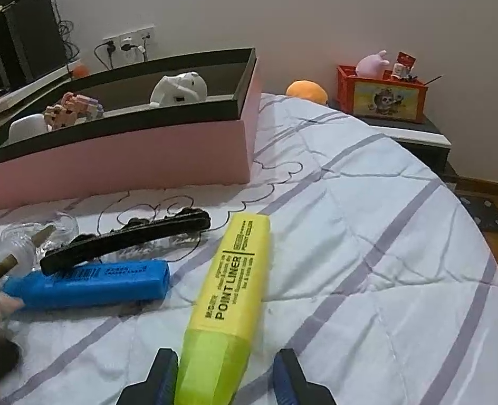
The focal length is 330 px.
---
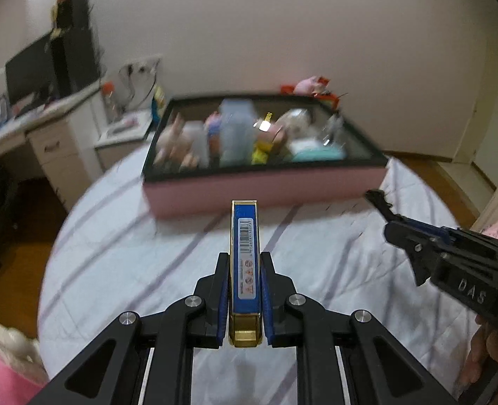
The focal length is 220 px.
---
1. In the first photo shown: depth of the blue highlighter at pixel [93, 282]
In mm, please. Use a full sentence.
Along the camera's viewing axis, the blue highlighter at pixel [93, 282] is 136 mm out.
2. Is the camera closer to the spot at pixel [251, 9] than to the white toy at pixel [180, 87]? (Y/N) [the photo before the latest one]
N
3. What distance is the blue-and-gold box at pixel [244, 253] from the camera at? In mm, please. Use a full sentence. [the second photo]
In camera coordinates, the blue-and-gold box at pixel [244, 253] has a depth of 108 mm.
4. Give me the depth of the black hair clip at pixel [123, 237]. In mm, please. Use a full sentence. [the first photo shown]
The black hair clip at pixel [123, 237] sits 158 mm from the camera.
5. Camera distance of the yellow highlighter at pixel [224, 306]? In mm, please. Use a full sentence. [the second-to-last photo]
Judging by eye, the yellow highlighter at pixel [224, 306] is 114 mm from the camera.
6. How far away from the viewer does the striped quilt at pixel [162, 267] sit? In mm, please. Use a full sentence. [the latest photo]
The camera sees the striped quilt at pixel [162, 267] at a depth of 171 mm.
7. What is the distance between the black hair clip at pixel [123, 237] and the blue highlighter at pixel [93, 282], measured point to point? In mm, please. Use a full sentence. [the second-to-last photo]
Taking depth into account, the black hair clip at pixel [123, 237] and the blue highlighter at pixel [93, 282] are 30 mm apart.
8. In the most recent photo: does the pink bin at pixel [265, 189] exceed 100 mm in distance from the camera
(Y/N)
Y
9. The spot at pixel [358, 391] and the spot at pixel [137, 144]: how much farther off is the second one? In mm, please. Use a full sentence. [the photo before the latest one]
The range offset of the spot at pixel [137, 144] beyond the spot at pixel [358, 391] is 107 mm.
